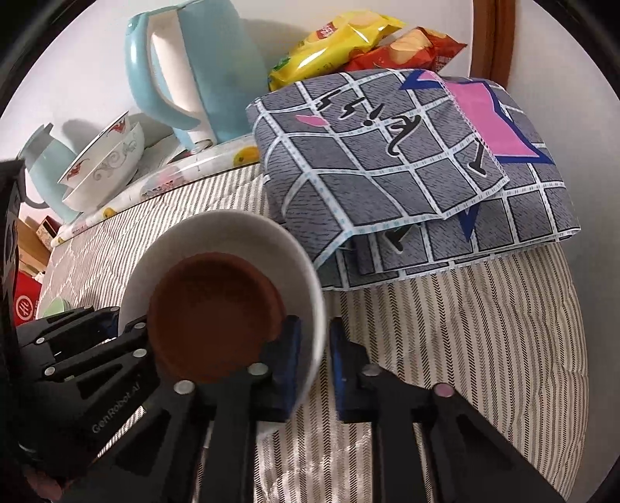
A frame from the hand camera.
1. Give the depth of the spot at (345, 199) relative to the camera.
112 millimeters.
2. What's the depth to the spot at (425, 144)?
152 millimeters.
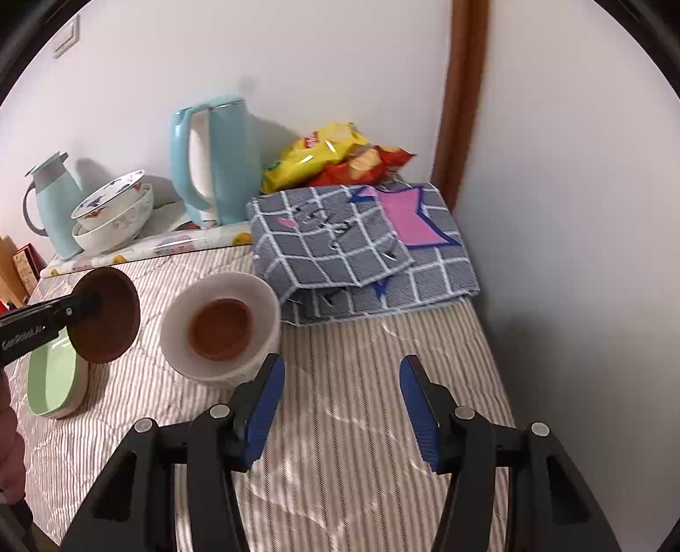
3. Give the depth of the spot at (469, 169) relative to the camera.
470 millimeters.
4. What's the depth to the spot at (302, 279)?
259 millimeters.
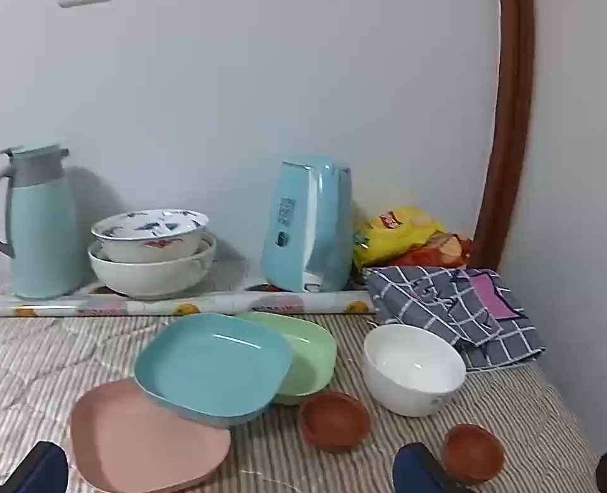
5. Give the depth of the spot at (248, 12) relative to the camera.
582 millimeters.
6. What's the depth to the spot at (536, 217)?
698 millimeters.
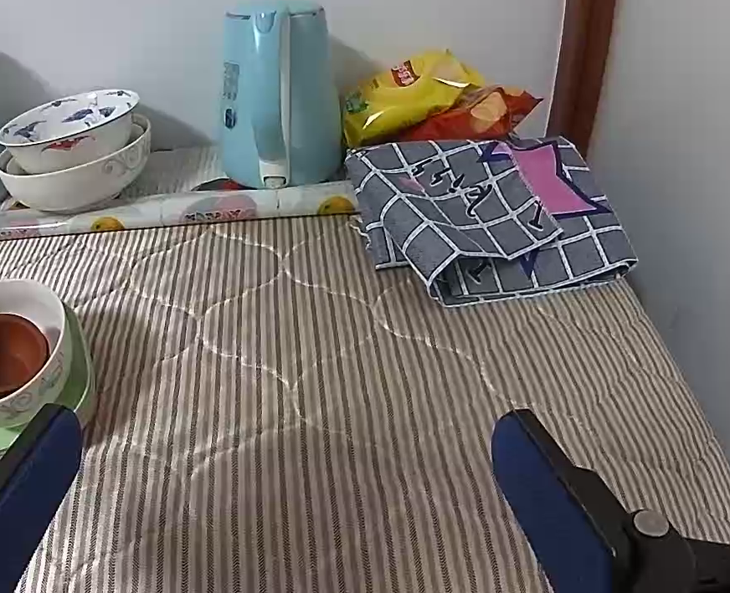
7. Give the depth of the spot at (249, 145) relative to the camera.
524 millimeters.
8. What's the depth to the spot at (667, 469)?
345 millimeters.
